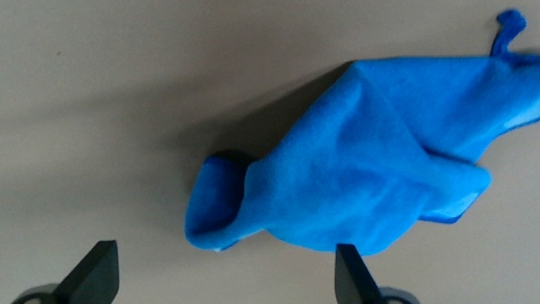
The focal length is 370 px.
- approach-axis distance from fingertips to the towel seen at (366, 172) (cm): 5.4
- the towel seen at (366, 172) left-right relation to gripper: right
